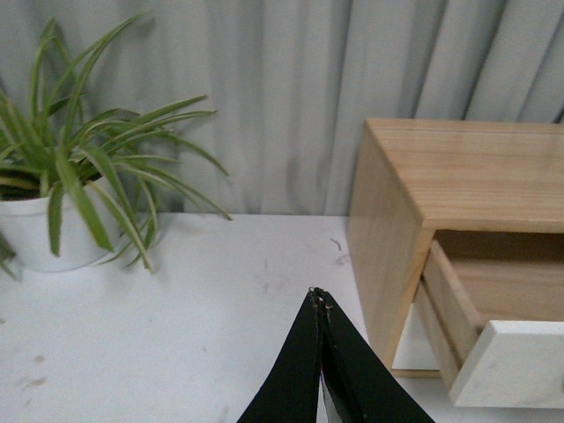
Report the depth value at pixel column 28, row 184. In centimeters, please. The depth is 47.1 centimetres.
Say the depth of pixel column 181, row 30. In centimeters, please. Roughly 48.4 centimetres.
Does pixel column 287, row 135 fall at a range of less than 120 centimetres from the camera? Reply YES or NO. YES
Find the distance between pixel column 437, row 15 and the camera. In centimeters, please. Estimated at 46.9 centimetres.
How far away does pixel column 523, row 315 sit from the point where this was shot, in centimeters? The depth is 31.1 centimetres.
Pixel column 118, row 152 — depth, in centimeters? I'd say 53.5 centimetres.
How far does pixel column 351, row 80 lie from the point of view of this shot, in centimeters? 50.6 centimetres.
